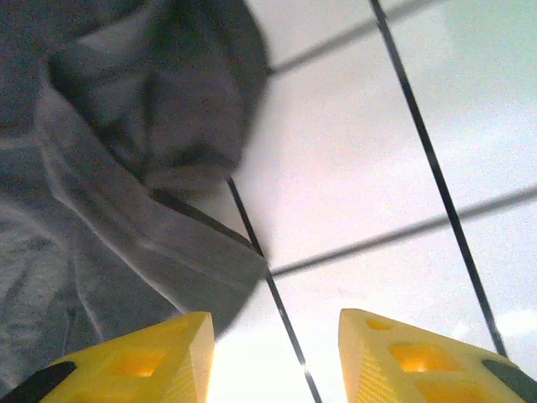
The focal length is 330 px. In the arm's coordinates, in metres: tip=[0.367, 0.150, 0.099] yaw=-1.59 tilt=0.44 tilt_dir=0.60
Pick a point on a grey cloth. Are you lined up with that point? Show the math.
Grey cloth: pixel (129, 98)
Where the gripper would land: (317, 251)
Offset right in the image ~ -0.098 m
Offset up in the image ~ 0.083 m
Image right, in the arm's axes = (cos(yaw), sin(yaw)) = (cos(-1.59), sin(-1.59)) = (-0.019, -1.000)
Image up, in the arm's axes = (-sin(yaw), cos(yaw)) = (1.000, -0.019)
Move = offset right * image right + offset up * image up = -0.098 * (-0.019, -1.000) + 0.083 * (1.000, -0.019) = (0.085, 0.096) m
Target = tip + move = (0.367, 0.150) + (0.085, 0.096) = (0.452, 0.246) m
Distance to move = sqrt(0.085**2 + 0.096**2) = 0.128 m
Lined up (within 0.02 m)? 0.128 >= 0.02, so no
